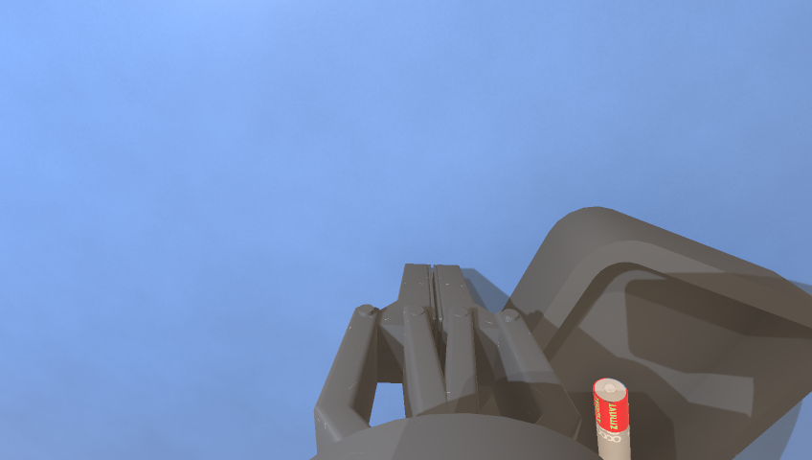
How far away along the pointing direction is the tray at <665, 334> from the gripper fingertips? Answer in mm. No need to be exact.
Answer:
Still 9 millimetres.
wrist cam: the tray above or below the jaws' center line, how far
Answer in mm. No need to be exact.
Answer:
28 millimetres down relative to the gripper axis.
What's the lateral misalignment of the tray relative to the jaws? Answer in mm. No need to be exact.
Answer:
It's 105 millimetres right.
how far ahead along the gripper direction is pixel <535, 103>
Answer in mm. No need to be exact.
Answer:
Approx. 8 millimetres.
From the wrist camera, does the battery show up left or right of the gripper?
Answer:
Should be right.
Sideways, where's pixel <714, 308> compared to the fingertips? Answer in mm. No need to be exact.
Answer:
About 121 millimetres right.
How far back from the lens is the battery? Answer in mm. No need to be exact.
Answer:
About 178 millimetres.
